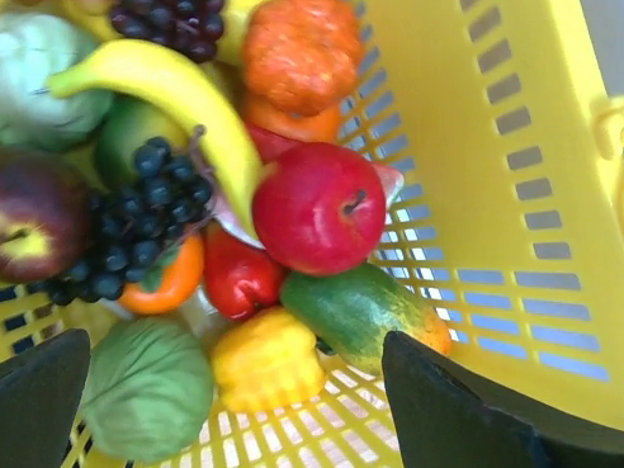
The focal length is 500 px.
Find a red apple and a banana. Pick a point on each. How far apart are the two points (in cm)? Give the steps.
Red apple: at (318, 201), depth ≈ 26.9 cm
Banana: at (138, 67), depth ≈ 29.5 cm
Gap across the image ≈ 13.5 cm
Depth gap = 29.5 − 26.9 = 2.6 cm
Distance = √(gap across the image² + depth gap²) = √(13.5² + 2.6²) = 13.7 cm
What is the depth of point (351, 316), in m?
0.318
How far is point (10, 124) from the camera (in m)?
0.312
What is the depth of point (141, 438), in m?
0.313
